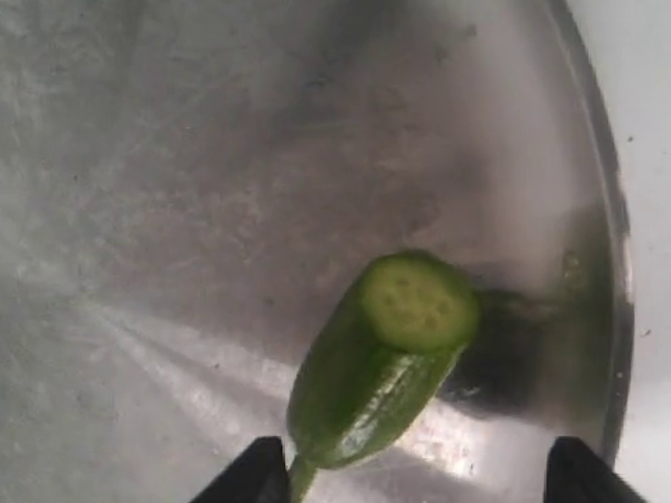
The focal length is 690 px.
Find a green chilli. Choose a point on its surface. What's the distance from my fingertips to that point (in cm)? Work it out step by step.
Where the fingertips would meet: at (418, 487), depth ~ 12.0 cm
Green chilli: at (385, 356), depth ~ 13.6 cm
Forward = object depth - fingertip depth = 13.6 - 12.0 = 1.6 cm
Right of the fingertips ~ -0.6 cm
Down from the fingertips ~ -2.1 cm
Total distance = sqrt(forward**2 + right**2 + down**2) = sqrt(1.6**2 + (-0.6)**2 + (-2.1)**2) = 2.7 cm
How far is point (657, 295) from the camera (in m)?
0.135
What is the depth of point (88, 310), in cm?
16.9
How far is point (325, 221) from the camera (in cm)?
15.0
